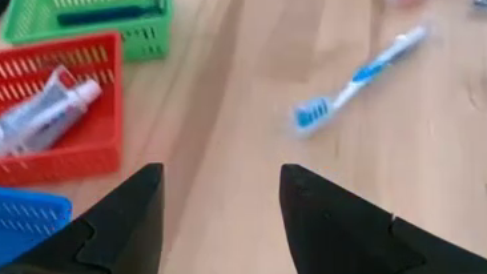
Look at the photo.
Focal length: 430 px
- Please say whether the toothbrush at x=313, y=112 lies to the right of the robot's hand. Answer in JSON.
- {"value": true}
- Forward distance along the tool axis, fingertips to the toothbrush at x=313, y=112 in m? Answer in JSON.
- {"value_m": 0.214}
